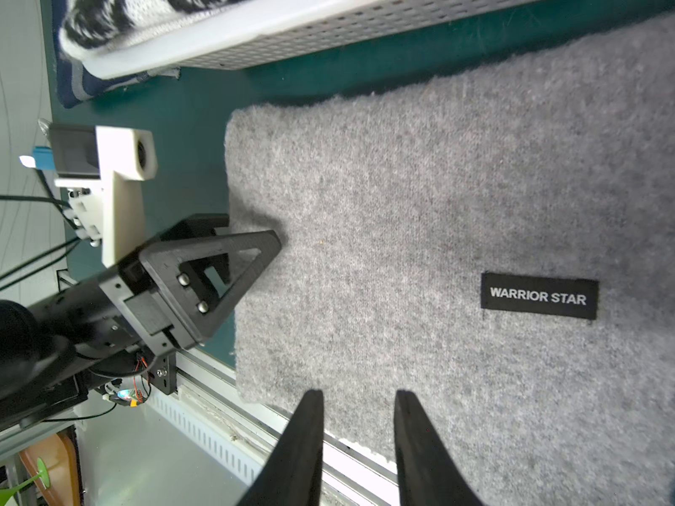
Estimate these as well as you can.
What's the 3D distance the spot at (373, 415) to the spot at (462, 234)? Measure in cm.
13.6
What's the 3D distance the spot at (309, 98) to the spot at (482, 309)? Measure in cm.
18.6
What's the 3D distance the spot at (52, 455) to the spot at (622, 431)? Measure in cm.
112.4
Can you tell me which is farther away, the spot at (52, 455) or the spot at (462, 234)?
spot at (52, 455)
How far off is the spot at (622, 431) from whoever took this picture? Measure in cm.
14.0
In this image, which is closer: the spot at (309, 98) or the spot at (482, 309)?
spot at (482, 309)
From this vantage point, how far off is the spot at (262, 251)? Measure in cm.
21.3
